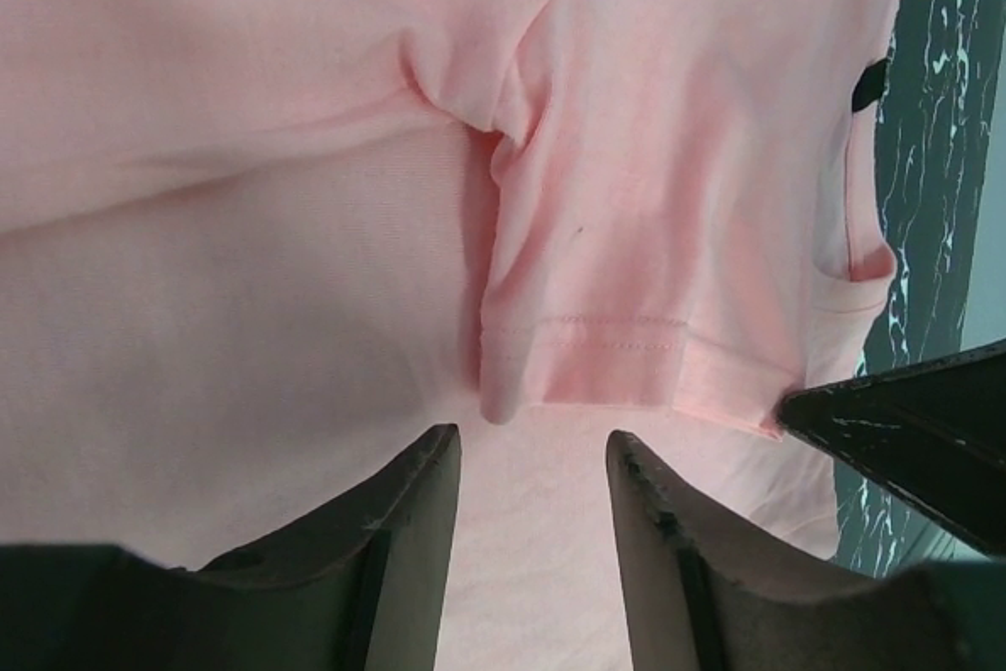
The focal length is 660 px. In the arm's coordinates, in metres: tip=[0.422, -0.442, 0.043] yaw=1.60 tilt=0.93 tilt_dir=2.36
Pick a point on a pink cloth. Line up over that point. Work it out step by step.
Pink cloth: pixel (332, 200)
Going straight down, the gripper lands at: (482, 424)
Gap right in the picture ≈ -0.033 m
Gap up in the picture ≈ 0.053 m
Picture right, in the arm's axes = (cos(yaw), sin(yaw)) = (cos(1.60), sin(1.60)) = (-0.029, 1.000)
Picture up, in the arm's axes = (-sin(yaw), cos(yaw)) = (-1.000, -0.029)
Move = gap right × picture right + gap up × picture up = -0.033 × (-0.029, 1.000) + 0.053 × (-1.000, -0.029) = (-0.052, -0.035) m
New position = tip + move = (0.422, -0.442) + (-0.052, -0.035) = (0.370, -0.477) m
Distance to move = √((-0.052)² + (-0.035)²) = 0.063 m
Already lined up (within 0.02 m)? 0.063 ≥ 0.02, so no
